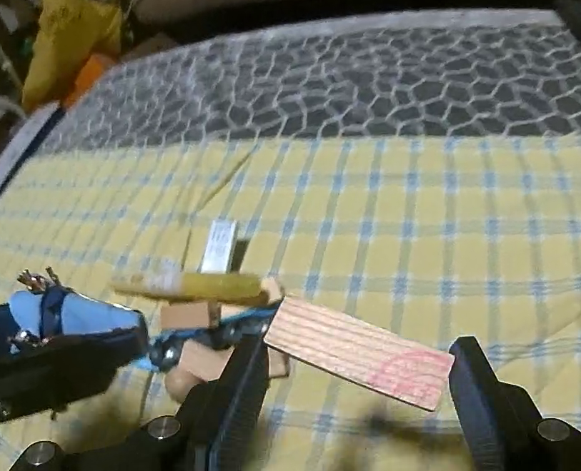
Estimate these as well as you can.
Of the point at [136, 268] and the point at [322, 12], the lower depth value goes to the point at [136, 268].
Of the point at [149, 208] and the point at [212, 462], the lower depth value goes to the point at [212, 462].
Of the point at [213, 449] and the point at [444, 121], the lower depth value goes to the point at [213, 449].
